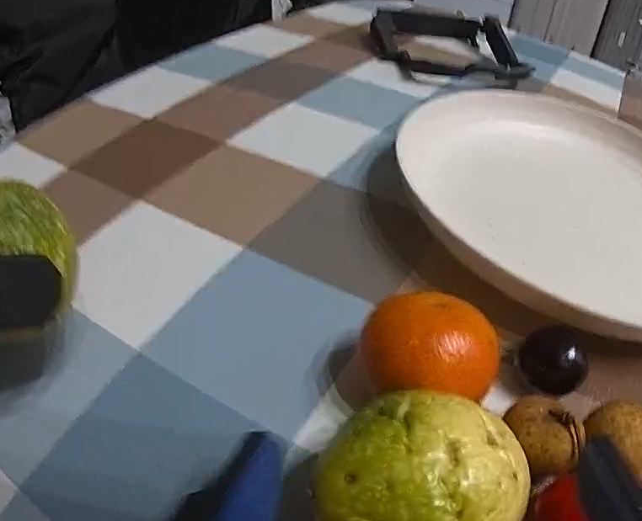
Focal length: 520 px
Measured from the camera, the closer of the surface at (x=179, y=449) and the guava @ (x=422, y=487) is the guava @ (x=422, y=487).
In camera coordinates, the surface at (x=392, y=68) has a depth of 15.0 in.
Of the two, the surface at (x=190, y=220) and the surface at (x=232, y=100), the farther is the surface at (x=232, y=100).
